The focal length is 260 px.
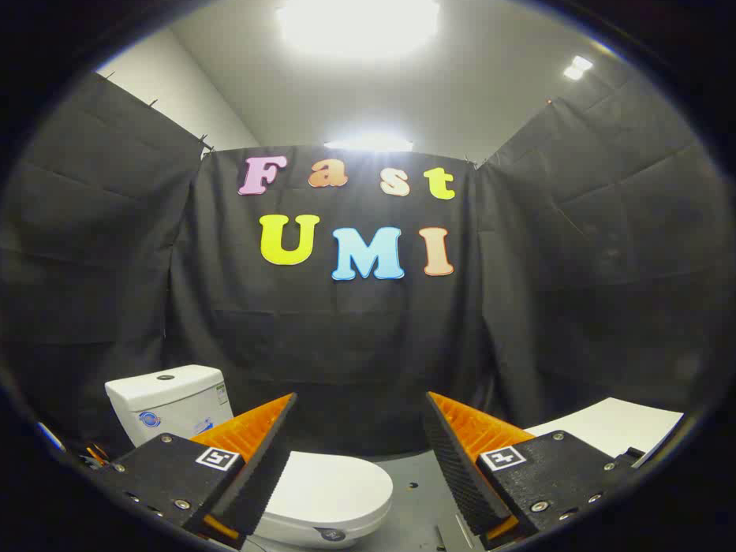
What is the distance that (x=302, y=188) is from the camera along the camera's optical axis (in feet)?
4.65

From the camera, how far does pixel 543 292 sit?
830 millimetres

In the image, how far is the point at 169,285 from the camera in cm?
104.4

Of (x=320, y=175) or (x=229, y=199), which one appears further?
(x=320, y=175)

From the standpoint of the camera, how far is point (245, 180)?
138.5cm

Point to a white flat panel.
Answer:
(614, 427)

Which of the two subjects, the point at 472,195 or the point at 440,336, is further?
the point at 472,195

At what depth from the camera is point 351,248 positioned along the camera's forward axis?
1.27m

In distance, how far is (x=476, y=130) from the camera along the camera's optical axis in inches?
88.98

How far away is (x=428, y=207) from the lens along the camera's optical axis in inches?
55.36

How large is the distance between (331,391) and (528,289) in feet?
3.24

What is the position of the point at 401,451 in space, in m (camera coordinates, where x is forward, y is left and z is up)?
(0.998, -0.166, -1.000)

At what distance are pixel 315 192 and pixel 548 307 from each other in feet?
4.42

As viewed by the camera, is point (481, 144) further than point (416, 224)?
Yes

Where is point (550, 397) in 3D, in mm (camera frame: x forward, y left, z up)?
(673, -676, -504)

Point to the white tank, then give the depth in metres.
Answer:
[169, 400], 0.341 metres

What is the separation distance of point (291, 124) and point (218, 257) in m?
2.32

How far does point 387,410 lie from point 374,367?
256 millimetres

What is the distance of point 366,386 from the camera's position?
3.483ft
